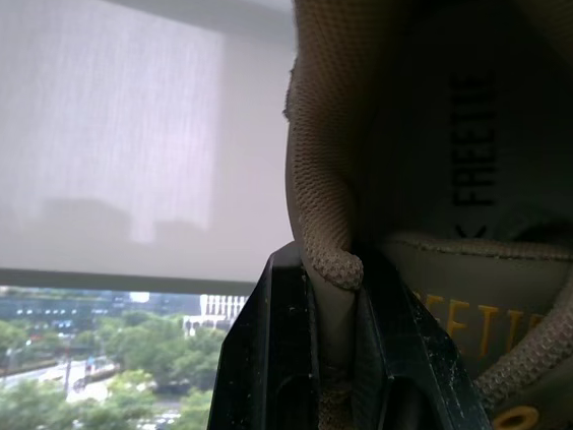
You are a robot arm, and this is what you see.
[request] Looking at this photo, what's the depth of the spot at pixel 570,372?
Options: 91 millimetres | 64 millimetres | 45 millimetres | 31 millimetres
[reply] 64 millimetres
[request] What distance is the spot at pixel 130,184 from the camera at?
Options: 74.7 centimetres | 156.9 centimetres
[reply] 74.7 centimetres
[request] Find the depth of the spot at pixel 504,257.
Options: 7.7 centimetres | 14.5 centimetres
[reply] 7.7 centimetres
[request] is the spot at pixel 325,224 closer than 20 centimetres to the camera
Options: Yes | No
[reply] Yes
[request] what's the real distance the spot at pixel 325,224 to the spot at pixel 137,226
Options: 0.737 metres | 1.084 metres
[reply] 0.737 metres
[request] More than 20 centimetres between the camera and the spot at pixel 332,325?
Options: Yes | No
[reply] No
